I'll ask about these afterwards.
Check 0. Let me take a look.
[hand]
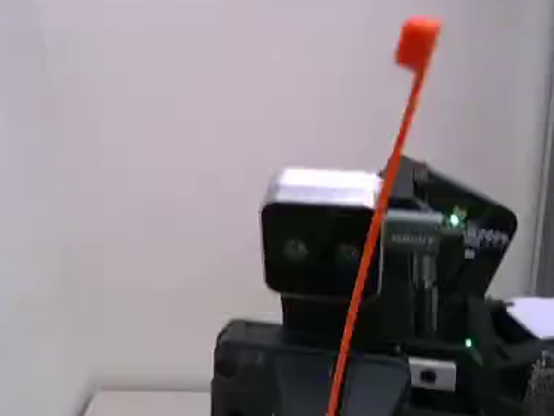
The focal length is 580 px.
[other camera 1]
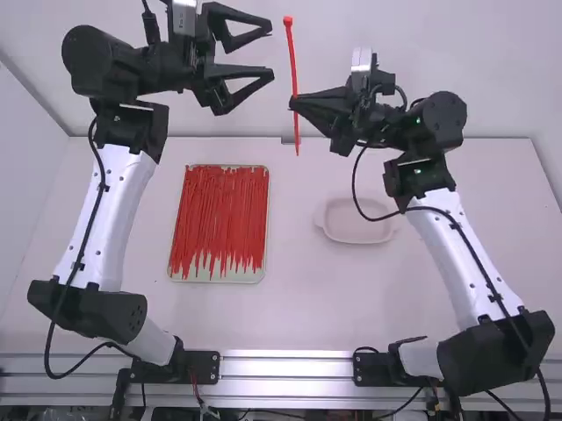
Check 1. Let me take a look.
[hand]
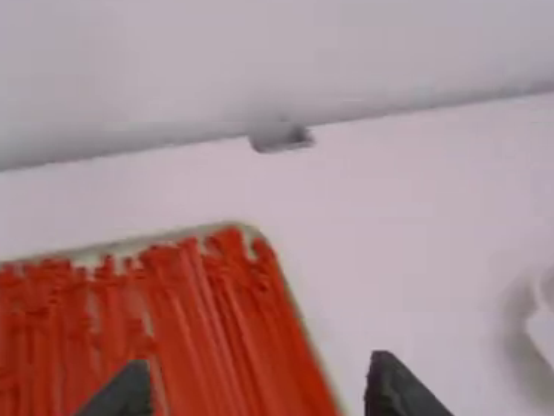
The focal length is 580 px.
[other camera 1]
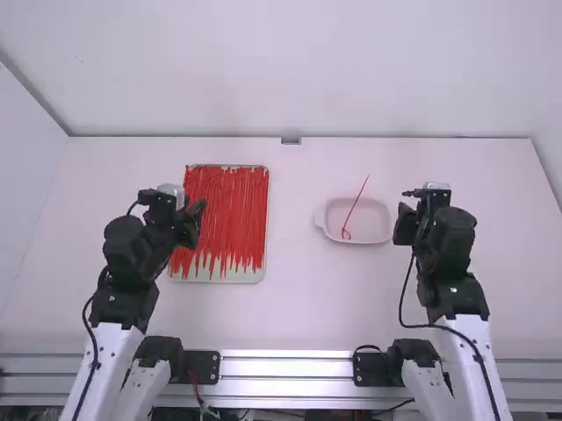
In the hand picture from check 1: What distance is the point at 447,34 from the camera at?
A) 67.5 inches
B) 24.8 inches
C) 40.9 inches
B

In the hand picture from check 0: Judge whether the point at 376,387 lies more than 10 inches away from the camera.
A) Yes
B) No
B

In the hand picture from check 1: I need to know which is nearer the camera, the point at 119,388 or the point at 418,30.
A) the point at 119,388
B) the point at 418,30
A

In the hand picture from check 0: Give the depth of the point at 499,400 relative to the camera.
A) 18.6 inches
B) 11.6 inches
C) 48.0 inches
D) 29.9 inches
B

